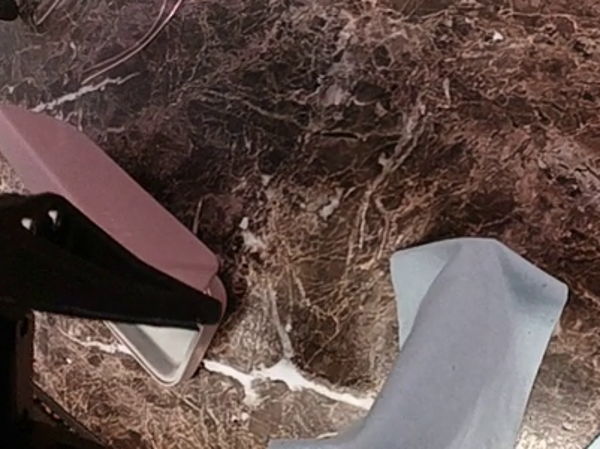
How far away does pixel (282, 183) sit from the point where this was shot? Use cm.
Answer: 24.3
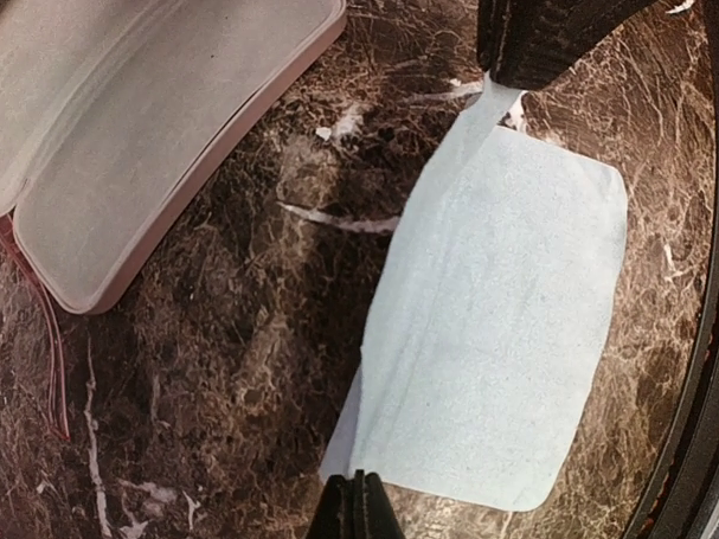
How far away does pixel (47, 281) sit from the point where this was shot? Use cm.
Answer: 12.6
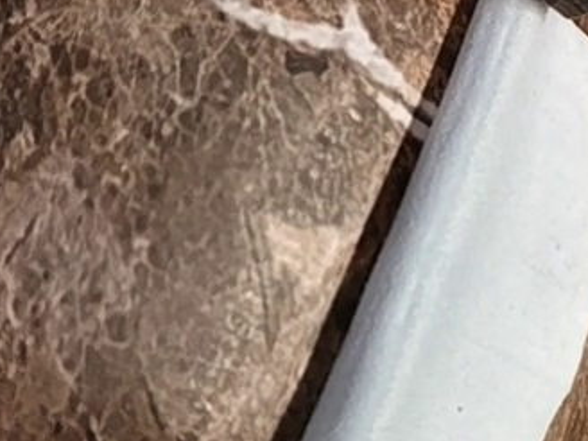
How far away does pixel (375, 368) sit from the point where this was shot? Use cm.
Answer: 10.4
